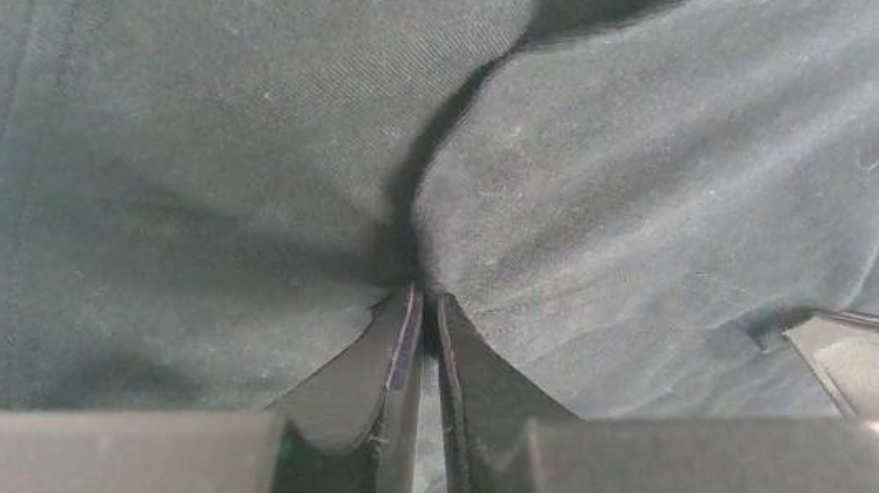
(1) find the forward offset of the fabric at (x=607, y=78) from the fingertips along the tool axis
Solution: About 2.6 cm, forward only.
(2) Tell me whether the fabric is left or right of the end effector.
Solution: Pretty sure it's right.
